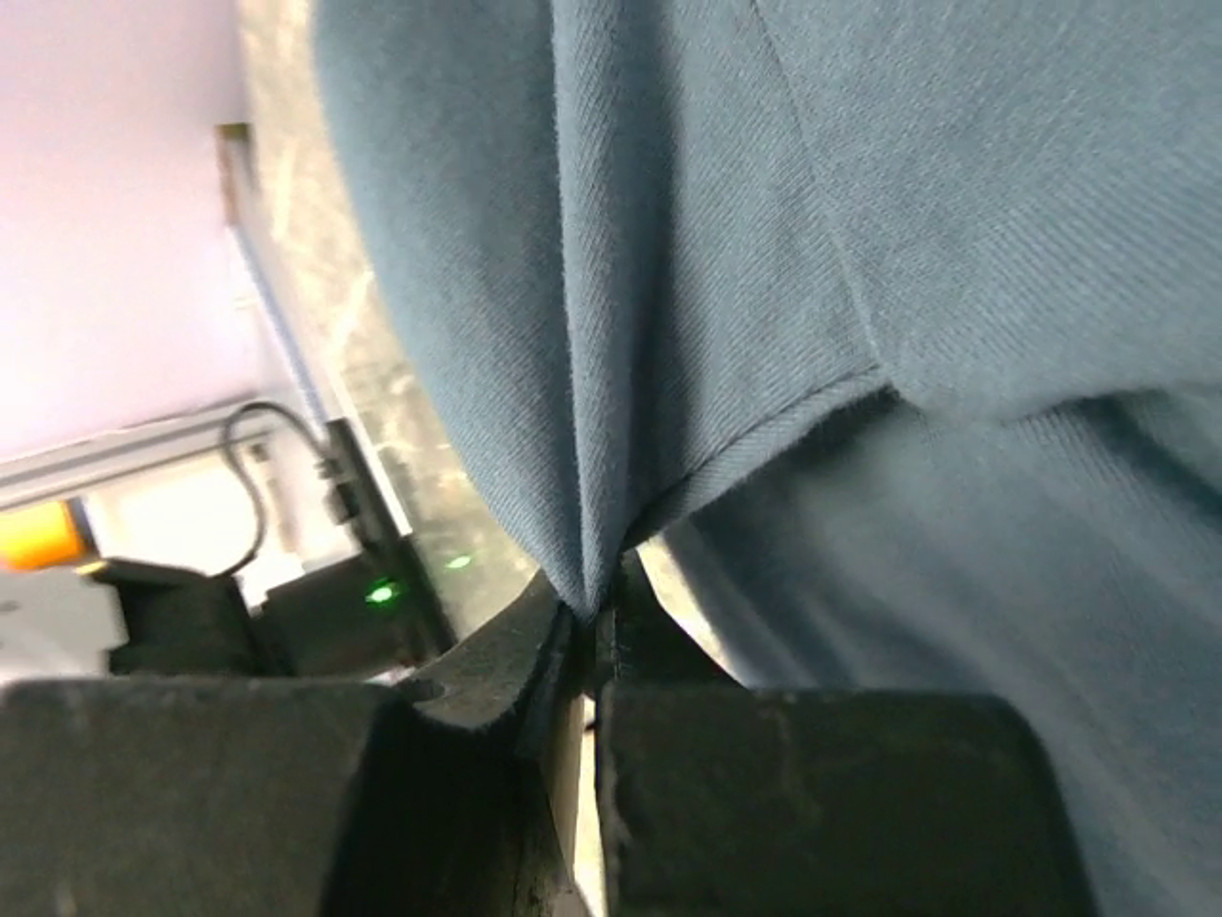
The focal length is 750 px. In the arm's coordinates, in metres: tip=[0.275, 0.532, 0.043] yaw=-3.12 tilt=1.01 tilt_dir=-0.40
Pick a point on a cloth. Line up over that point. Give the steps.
Cloth: at (825, 287)
Spot straight below the gripper: (669, 519)
Error right in the picture ≈ 0.046 m
Error up in the picture ≈ 0.064 m
Picture right, in the arm's axes = (cos(yaw), sin(yaw)) = (cos(-3.12), sin(-3.12)) = (-1.000, -0.022)
Picture up, in the arm's axes = (-sin(yaw), cos(yaw)) = (0.022, -1.000)
Move = error right * picture right + error up * picture up = 0.046 * (-1.000, -0.022) + 0.064 * (0.022, -1.000) = (-0.045, -0.065) m
Goal = tip + move = (0.275, 0.532) + (-0.045, -0.065) = (0.230, 0.467) m
Distance to move = sqrt((-0.045)^2 + (-0.065)^2) = 0.079 m
Lined up before the move (within 0.02 m)? 0.079 >= 0.02, so no
